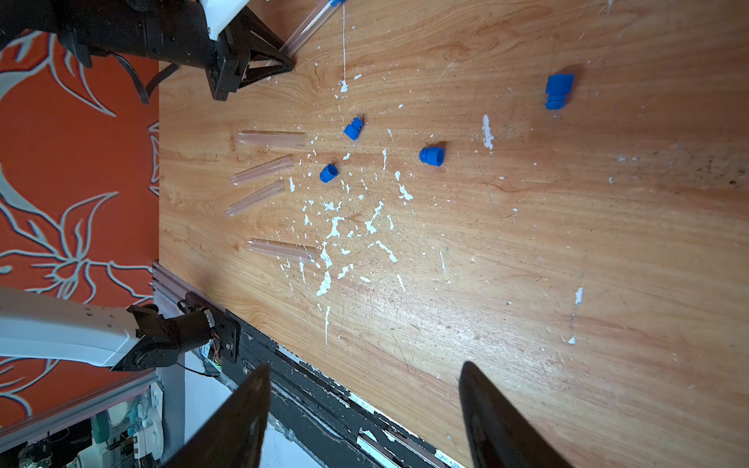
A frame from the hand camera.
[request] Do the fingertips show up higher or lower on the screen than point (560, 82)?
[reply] Lower
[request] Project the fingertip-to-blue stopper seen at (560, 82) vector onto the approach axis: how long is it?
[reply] 15.1 centimeters
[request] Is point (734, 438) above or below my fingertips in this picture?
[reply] Below
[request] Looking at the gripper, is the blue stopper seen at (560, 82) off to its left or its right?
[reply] Right
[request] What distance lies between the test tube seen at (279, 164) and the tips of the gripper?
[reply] 33.5 centimeters
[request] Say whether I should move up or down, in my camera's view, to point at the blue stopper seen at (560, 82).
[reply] Up
